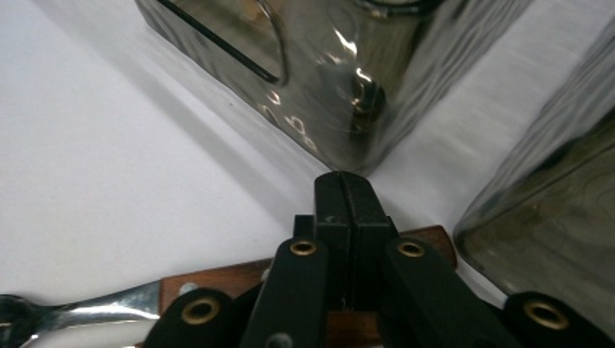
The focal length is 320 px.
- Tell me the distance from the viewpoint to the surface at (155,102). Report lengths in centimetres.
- 14.4 cm.
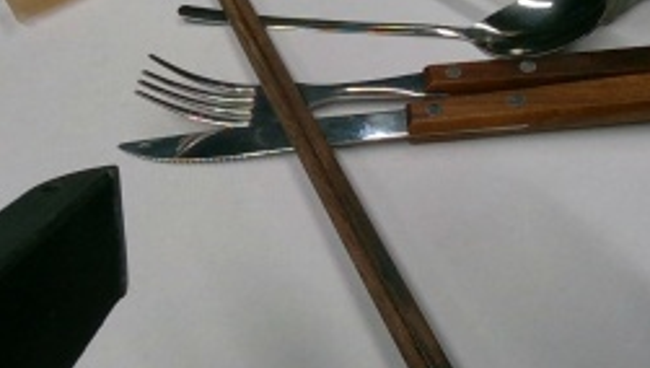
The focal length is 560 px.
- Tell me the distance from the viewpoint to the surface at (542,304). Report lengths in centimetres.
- 15.3 cm.
